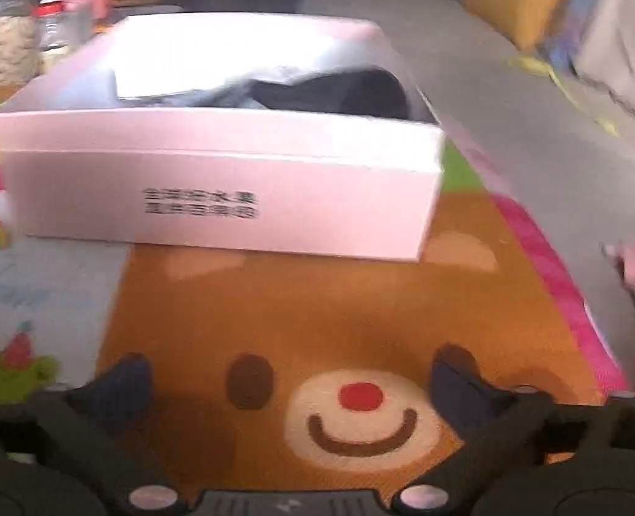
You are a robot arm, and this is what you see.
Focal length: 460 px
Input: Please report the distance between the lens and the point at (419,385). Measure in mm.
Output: 159mm.
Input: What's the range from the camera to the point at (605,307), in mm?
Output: I'd say 308mm.
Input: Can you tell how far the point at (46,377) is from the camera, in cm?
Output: It's about 14.5cm away.
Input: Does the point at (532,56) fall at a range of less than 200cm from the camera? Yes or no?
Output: yes
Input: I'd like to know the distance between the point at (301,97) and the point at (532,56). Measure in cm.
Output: Around 106.9cm, point to point.
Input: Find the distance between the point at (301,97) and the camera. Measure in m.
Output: Maybe 0.198m.
